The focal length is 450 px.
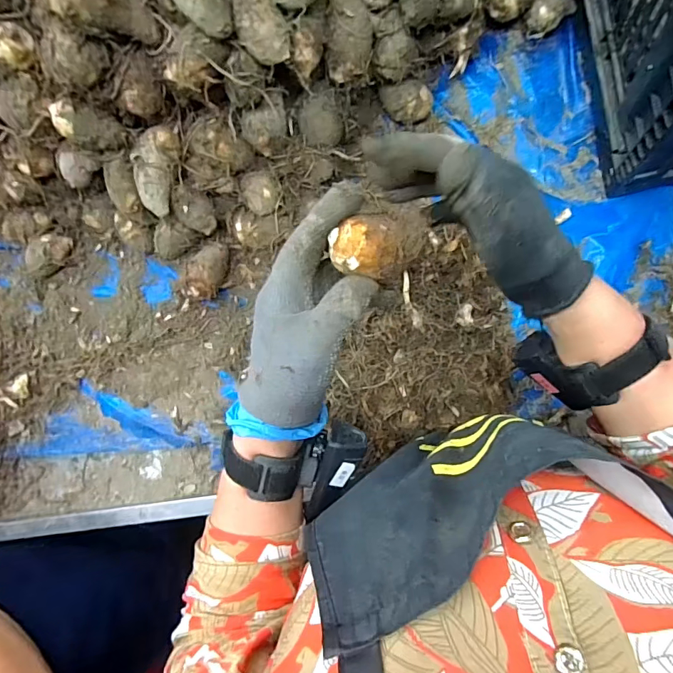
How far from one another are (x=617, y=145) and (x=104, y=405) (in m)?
0.621

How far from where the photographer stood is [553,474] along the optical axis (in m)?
0.269

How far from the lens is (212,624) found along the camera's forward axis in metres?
0.304

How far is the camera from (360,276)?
0.888 ft

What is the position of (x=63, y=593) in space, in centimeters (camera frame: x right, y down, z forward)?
(-27.8, 26.4, 46.3)

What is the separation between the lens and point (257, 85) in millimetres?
401

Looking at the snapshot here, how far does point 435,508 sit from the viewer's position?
0.818 ft

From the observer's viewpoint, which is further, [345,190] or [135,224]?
[135,224]

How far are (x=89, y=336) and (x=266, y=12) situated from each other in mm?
390

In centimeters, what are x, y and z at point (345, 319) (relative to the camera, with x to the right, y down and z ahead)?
(0.6, -1.0, 27.5)

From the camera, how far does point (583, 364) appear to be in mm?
294

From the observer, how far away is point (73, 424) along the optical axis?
53.9 centimetres

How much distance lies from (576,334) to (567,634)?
0.579 ft

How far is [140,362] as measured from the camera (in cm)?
52.9

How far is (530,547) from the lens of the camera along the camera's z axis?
216 millimetres

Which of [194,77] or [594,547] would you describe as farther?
[194,77]

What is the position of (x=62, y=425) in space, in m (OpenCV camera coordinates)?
(-0.321, 0.106, 0.543)

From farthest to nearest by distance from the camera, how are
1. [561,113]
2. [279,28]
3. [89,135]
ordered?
[561,113]
[89,135]
[279,28]

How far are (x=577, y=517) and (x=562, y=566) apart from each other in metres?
0.033

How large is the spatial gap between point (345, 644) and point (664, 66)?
451 mm

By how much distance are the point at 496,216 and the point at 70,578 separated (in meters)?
0.554

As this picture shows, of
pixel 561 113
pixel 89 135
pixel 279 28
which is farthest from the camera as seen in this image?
pixel 561 113

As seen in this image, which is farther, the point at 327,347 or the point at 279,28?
the point at 279,28
